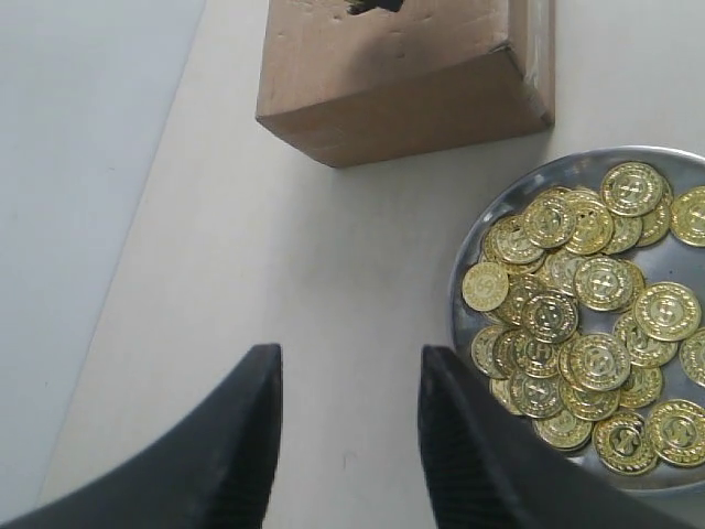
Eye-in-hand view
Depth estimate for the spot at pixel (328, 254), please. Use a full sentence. In this image, the depth of the spot at pixel (328, 254) is roughly 0.473 metres.
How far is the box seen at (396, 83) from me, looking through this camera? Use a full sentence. Along the camera's viewing axis, the box seen at (396, 83) is 0.340 metres out.
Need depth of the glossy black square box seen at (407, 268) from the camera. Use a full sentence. No glossy black square box in view, so I can't say.
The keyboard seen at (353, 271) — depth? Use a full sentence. I don't see any keyboard in this image.
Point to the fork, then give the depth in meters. I can't find the fork in this picture.
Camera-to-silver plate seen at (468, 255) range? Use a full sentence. The distance between the lens and the silver plate seen at (468, 255) is 0.380 metres.
